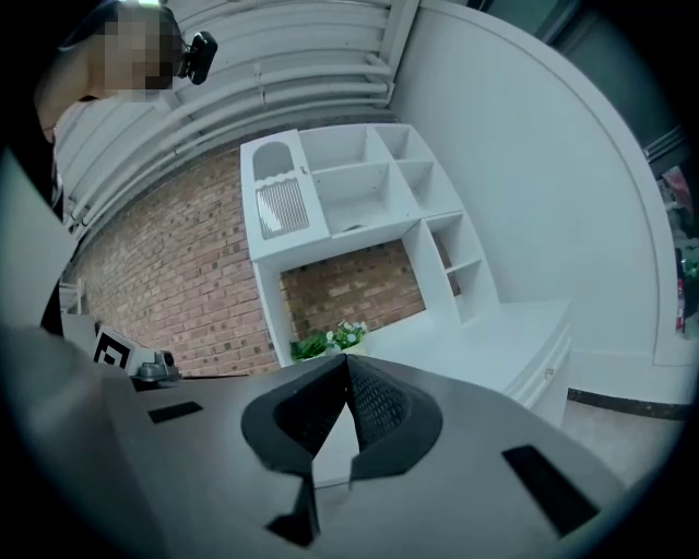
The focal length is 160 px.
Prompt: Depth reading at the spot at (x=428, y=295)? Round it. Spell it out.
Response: seventy-nine centimetres

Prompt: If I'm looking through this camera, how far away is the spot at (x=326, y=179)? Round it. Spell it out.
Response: seventy centimetres

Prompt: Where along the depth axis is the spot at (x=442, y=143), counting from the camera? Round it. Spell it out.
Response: eighty-nine centimetres

